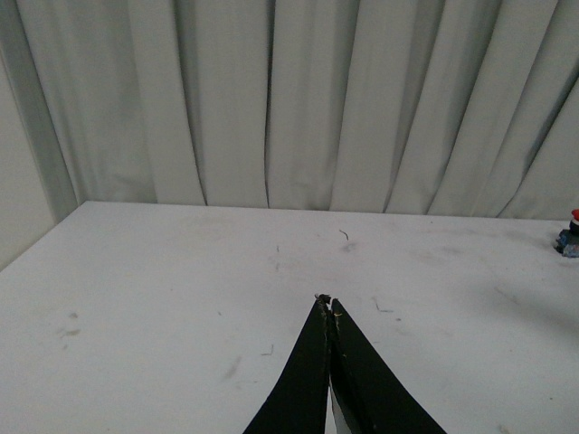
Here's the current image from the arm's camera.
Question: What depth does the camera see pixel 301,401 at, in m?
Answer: The camera is 0.063 metres from pixel 301,401.

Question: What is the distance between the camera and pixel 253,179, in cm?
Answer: Roughly 67.1 centimetres from the viewpoint.

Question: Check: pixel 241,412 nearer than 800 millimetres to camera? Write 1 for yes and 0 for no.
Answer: 1

